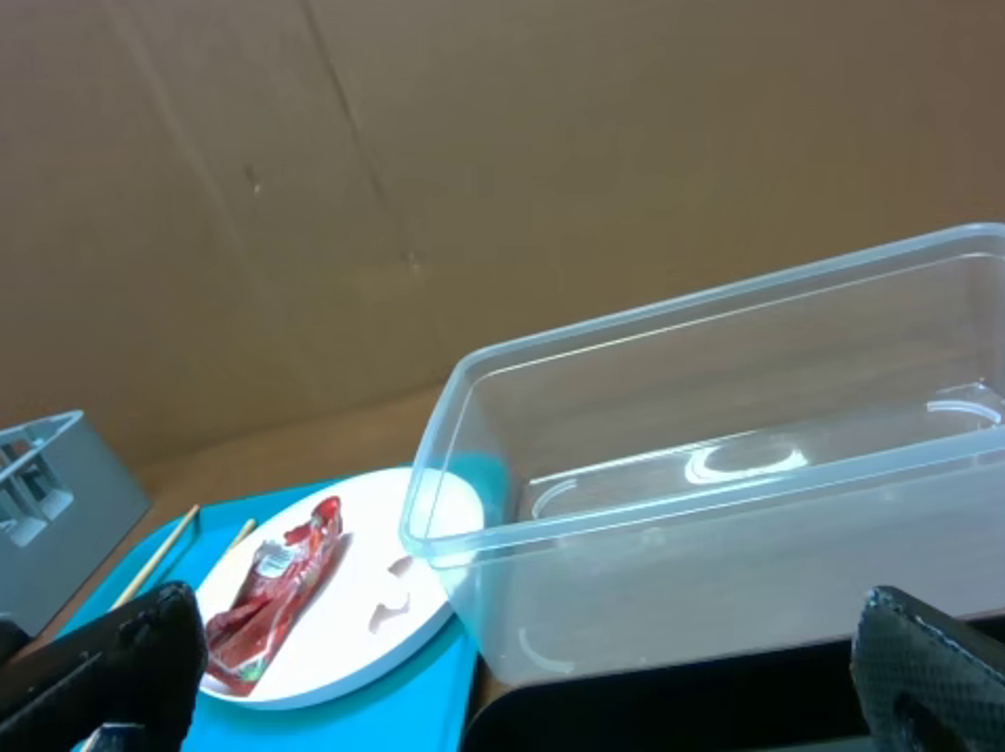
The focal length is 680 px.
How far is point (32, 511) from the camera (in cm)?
50.8
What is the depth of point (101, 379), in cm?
67.2
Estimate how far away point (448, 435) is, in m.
0.361
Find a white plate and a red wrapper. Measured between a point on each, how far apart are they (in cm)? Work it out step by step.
White plate: at (337, 654), depth ~ 36.0 cm
Red wrapper: at (249, 629), depth ~ 38.1 cm
Offset across the image ~ 5.6 cm
Depth offset = 38.1 - 36.0 = 2.1 cm
Distance = sqrt(offset across the image**2 + depth offset**2) = sqrt(5.6**2 + 2.1**2) = 6.0 cm
